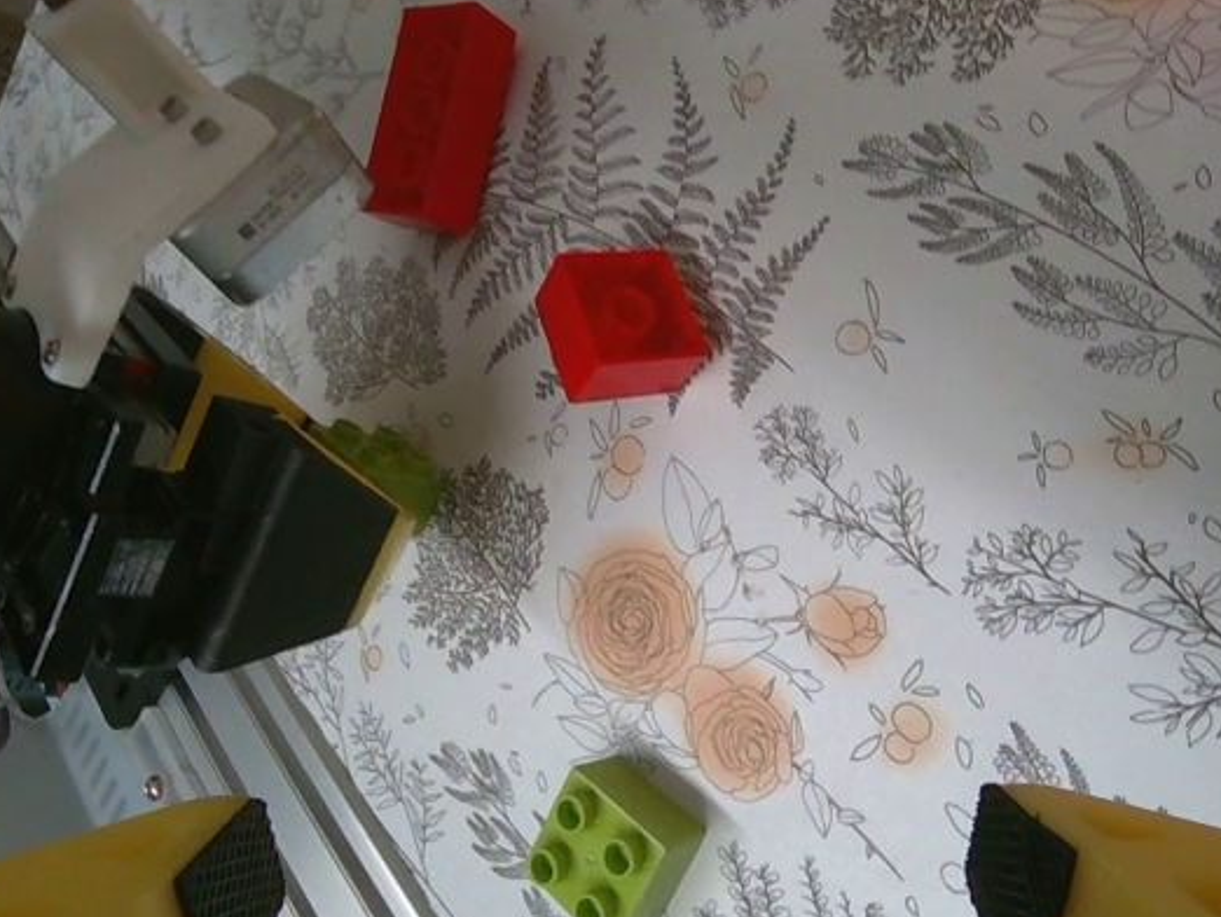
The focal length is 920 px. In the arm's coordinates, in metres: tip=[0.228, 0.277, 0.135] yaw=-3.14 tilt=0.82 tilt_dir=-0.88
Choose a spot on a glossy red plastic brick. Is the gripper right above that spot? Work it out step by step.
Glossy red plastic brick: pixel (452, 59)
Where the gripper would land: (944, 722)
Offset right in the image ≈ -0.120 m
Offset up in the image ≈ 0.186 m
Image right, in the arm's axes = (cos(yaw), sin(yaw)) = (cos(-3.14), sin(-3.14)) = (-1.000, -0.002)
Image up, in the arm's axes = (-sin(yaw), cos(yaw)) = (0.002, -1.000)
Move = offset right · image right + offset up · image up = -0.120 · (-1.000, -0.002) + 0.186 · (0.002, -1.000) = (0.120, -0.186) m
Goal = tip + move = (0.228, 0.277) + (0.120, -0.186) = (0.348, 0.091) m
Distance to move = √(0.120² + (-0.186)²) = 0.221 m
Lined up (within 0.02 m)? 0.221 ≥ 0.02, so no
